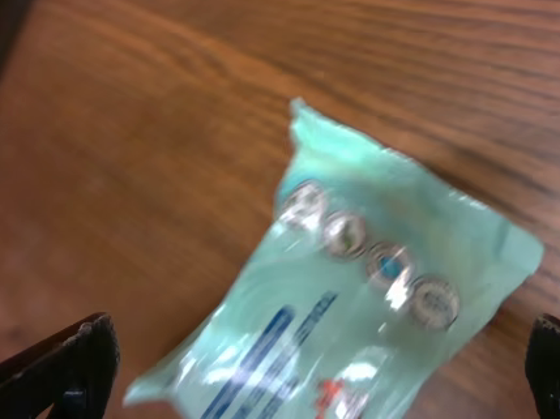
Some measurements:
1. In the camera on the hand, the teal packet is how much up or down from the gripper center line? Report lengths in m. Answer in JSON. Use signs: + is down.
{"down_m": 0.033}
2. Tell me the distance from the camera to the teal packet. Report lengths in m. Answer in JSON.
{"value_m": 0.138}
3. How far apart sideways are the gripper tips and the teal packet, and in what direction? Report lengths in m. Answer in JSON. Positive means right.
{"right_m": -0.007}
